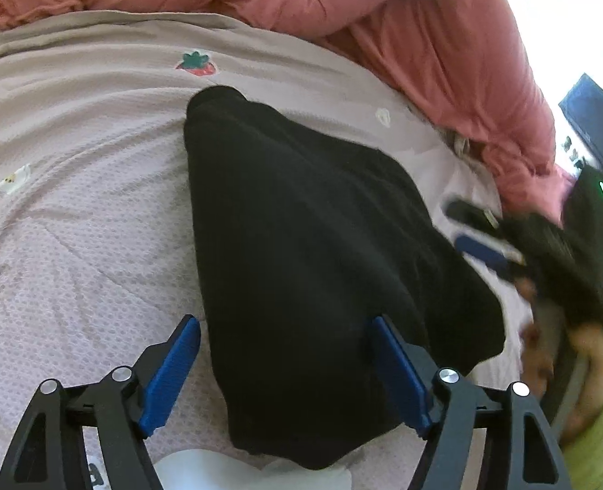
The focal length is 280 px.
depth of the black garment @ (x=310, y=250)
Tell me briefly. Write 'absent' for anything that's not in the picture.
=> Maybe 4.7 inches.
